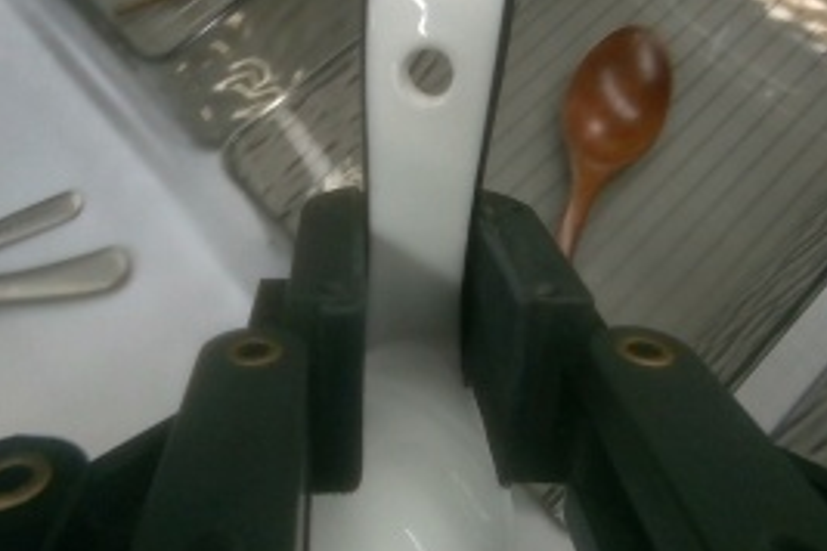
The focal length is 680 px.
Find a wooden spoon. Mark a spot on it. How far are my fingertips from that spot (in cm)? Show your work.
Where the fingertips would meet: at (405, 234), depth ≈ 11.2 cm
Wooden spoon: at (621, 91), depth ≈ 26.8 cm
Ahead = object depth − fingertip depth = 26.8 − 11.2 = 15.6 cm
Right of the fingertips ≈ 9.8 cm
Down from the fingertips ≈ -4.8 cm
Straight-line distance = √(ahead² + right² + down²) = √(15.6² + 9.8² + (-4.8)²) = 19.0 cm
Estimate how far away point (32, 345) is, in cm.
27.2
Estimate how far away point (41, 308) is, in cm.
27.7
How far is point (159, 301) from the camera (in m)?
0.28
